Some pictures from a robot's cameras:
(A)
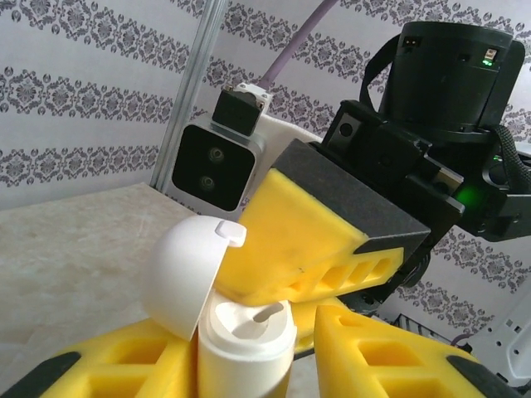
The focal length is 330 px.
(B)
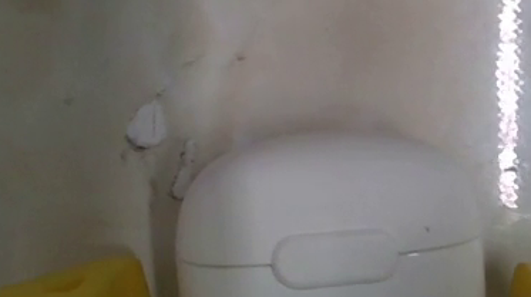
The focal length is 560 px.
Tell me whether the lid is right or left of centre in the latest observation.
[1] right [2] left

[1]

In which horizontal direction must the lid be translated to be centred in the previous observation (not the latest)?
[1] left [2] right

[2]

